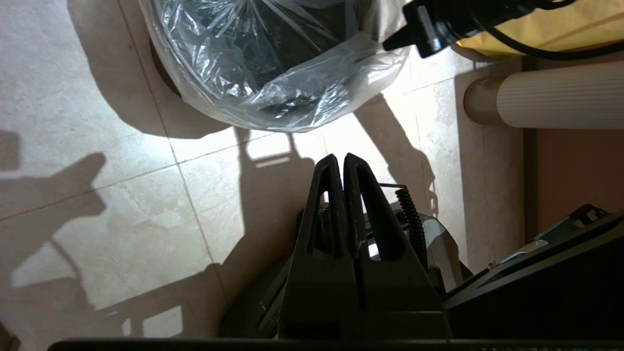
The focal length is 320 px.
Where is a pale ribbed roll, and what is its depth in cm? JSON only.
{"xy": [562, 98], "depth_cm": 74.2}
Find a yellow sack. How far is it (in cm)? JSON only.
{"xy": [583, 25], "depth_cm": 68.2}
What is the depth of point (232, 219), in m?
0.620
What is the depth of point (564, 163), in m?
1.085
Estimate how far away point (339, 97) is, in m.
0.331
